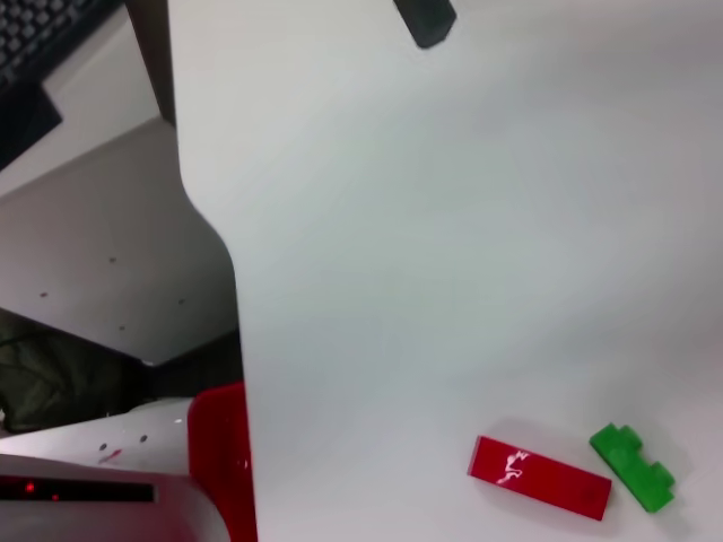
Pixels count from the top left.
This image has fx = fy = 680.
In camera coordinates, the spot at pixel 450,492 has a depth of 26 centimeters.
The spot at pixel 104,153 appears at a camera distance of 63 centimeters.
The distance from the camera to the spot at pixel 332,173 is 32 centimeters.
Measured in 3D, the distance from the spot at pixel 250,330 to the spot at pixel 397,285 is 7 centimeters.
Between the spot at pixel 250,330 and the spot at pixel 160,344, the one that comes first in depth is the spot at pixel 250,330.
From where the picture was taken, the spot at pixel 397,285 is about 29 centimeters away.
The spot at pixel 160,344 and the spot at pixel 332,173 are 80 centimeters apart.
